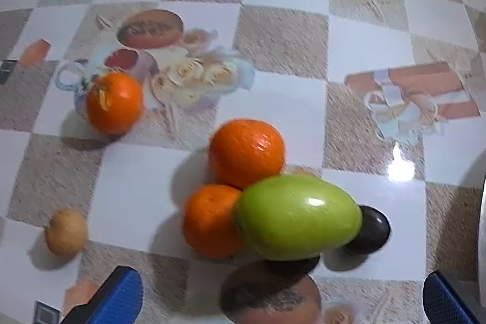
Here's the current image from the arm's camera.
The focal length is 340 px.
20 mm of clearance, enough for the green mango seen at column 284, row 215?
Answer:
No.
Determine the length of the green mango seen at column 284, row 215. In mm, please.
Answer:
It measures roughly 54 mm.
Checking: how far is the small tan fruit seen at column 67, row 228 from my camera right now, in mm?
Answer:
Roughly 151 mm.
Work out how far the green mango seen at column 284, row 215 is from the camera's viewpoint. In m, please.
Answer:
Around 0.128 m.
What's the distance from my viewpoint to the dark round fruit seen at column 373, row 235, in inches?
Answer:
It's 6.5 in away.
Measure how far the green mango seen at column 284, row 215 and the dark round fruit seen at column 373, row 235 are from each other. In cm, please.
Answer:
Just about 6.2 cm.
